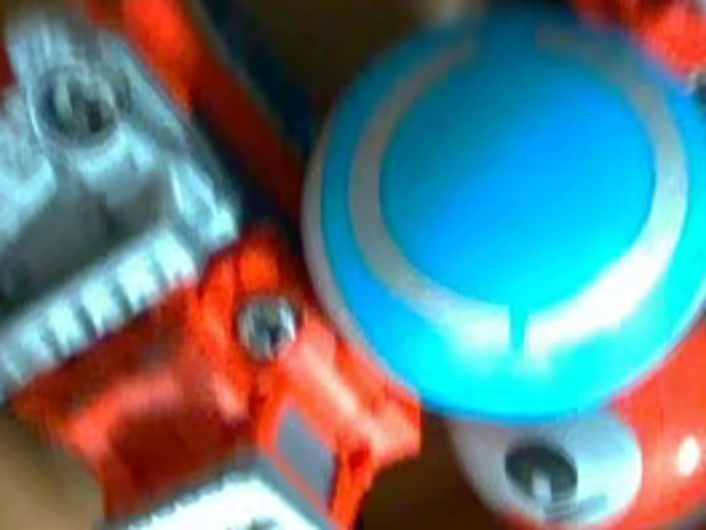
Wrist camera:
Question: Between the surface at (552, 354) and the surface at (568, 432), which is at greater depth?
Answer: the surface at (568, 432)

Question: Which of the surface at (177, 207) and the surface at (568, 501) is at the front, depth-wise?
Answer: the surface at (177, 207)

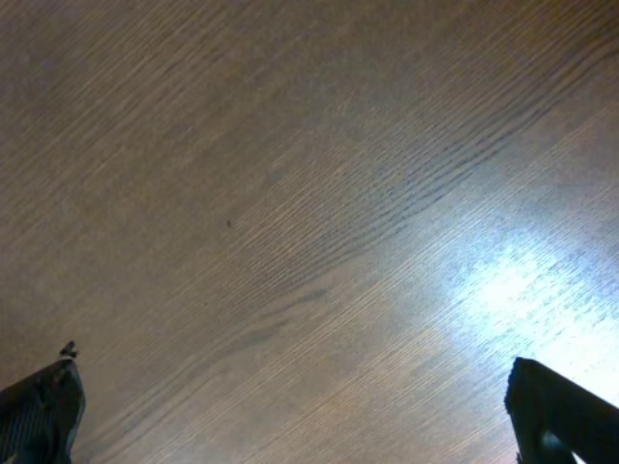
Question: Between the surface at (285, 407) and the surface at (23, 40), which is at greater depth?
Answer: the surface at (285, 407)

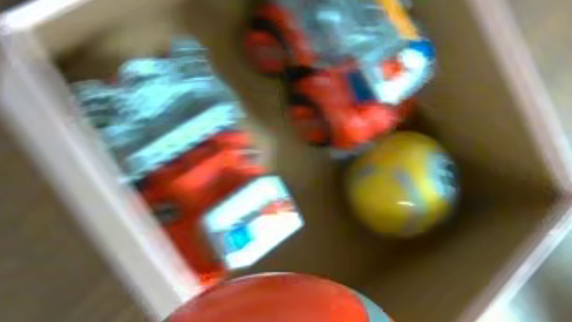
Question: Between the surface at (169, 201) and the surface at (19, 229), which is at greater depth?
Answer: the surface at (19, 229)

